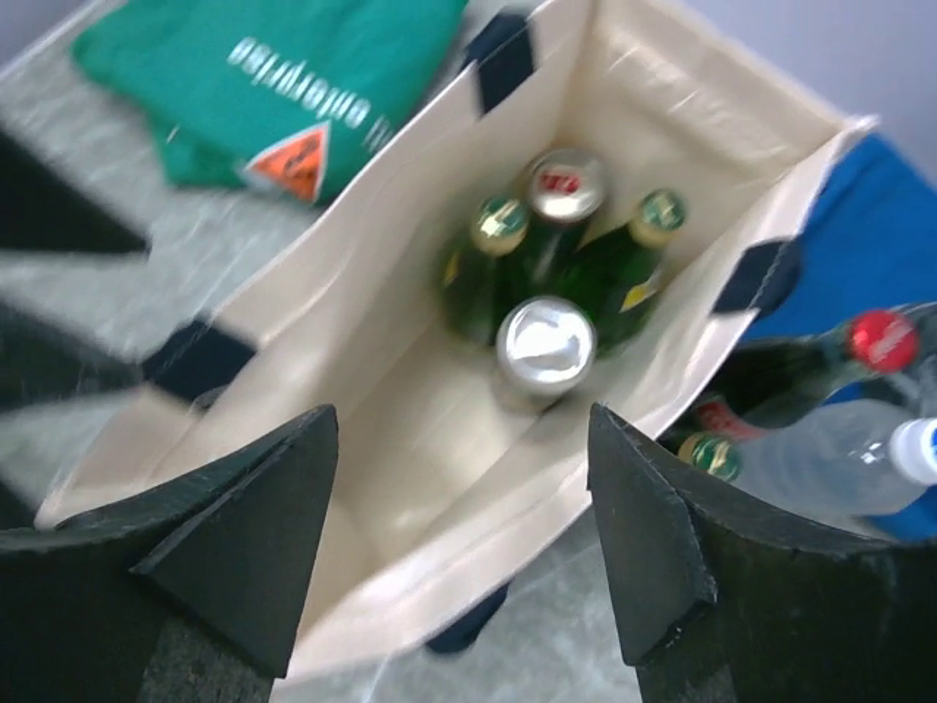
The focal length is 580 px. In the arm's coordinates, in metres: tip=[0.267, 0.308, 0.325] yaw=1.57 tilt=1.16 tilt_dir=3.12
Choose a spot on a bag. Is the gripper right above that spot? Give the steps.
Bag: pixel (457, 486)
Spot straight below the gripper: (460, 483)
Offset right in the image ≈ -0.002 m
Offset up in the image ≈ -0.003 m
Image right, in the arm's axes = (cos(yaw), sin(yaw)) = (cos(1.57), sin(1.57)) = (0.001, 1.000)
Image up, in the arm's axes = (-sin(yaw), cos(yaw)) = (-1.000, 0.001)
Move = offset right × image right + offset up × image up = -0.002 × (0.001, 1.000) + (-0.003) × (-1.000, 0.001) = (0.003, -0.002) m
Goal = tip + move = (0.267, 0.308) + (0.003, -0.002) = (0.270, 0.306) m
Distance to move = √(0.003² + (-0.002)²) = 0.004 m
Lined up (within 0.02 m)? 0.004 < 0.02, so yes
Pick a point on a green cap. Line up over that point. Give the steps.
Green cap: pixel (710, 453)
Spot straight below the gripper: (460, 483)
Offset right in the image ≈ 0.124 m
Offset up in the image ≈ 0.006 m
Image right, in the arm's axes = (cos(yaw), sin(yaw)) = (cos(1.57), sin(1.57)) = (0.001, 1.000)
Image up, in the arm's axes = (-sin(yaw), cos(yaw)) = (-1.000, 0.001)
Move = offset right × image right + offset up × image up = 0.124 × (0.001, 1.000) + 0.006 × (-1.000, 0.001) = (-0.006, 0.124) m
Goal = tip + move = (0.267, 0.308) + (-0.006, 0.124) = (0.261, 0.432) m
Distance to move = √((-0.006)² + 0.124²) = 0.124 m
Lined up already (within 0.02 m)? 0.124 ≥ 0.02, so no
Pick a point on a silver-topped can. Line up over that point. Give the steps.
Silver-topped can: pixel (545, 344)
Spot straight below the gripper: (460, 483)
Offset right in the image ≈ 0.048 m
Offset up in the image ≈ 0.070 m
Image right, in the arm's axes = (cos(yaw), sin(yaw)) = (cos(1.57), sin(1.57)) = (0.001, 1.000)
Image up, in the arm's axes = (-sin(yaw), cos(yaw)) = (-1.000, 0.001)
Move = offset right × image right + offset up × image up = 0.048 × (0.001, 1.000) + 0.070 × (-1.000, 0.001) = (-0.070, 0.048) m
Goal = tip + move = (0.267, 0.308) + (-0.070, 0.048) = (0.197, 0.356) m
Distance to move = √((-0.070)² + 0.048²) = 0.085 m
Lined up already (within 0.02 m)? 0.085 ≥ 0.02, so no
